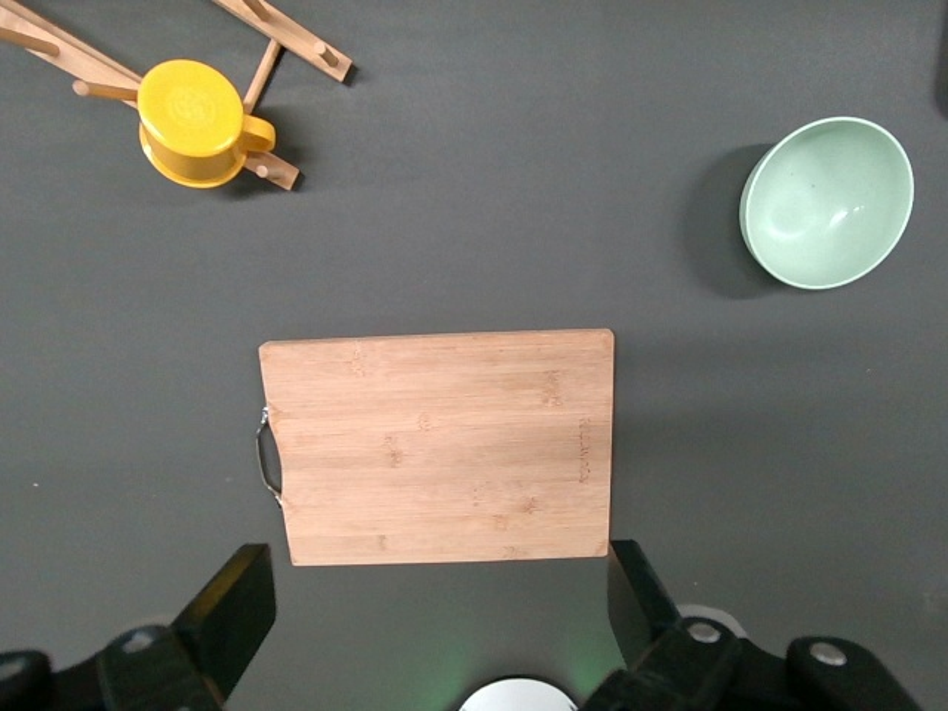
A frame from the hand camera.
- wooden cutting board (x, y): (437, 445)
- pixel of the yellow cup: (193, 123)
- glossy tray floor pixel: not in view
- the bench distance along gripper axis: bench not visible
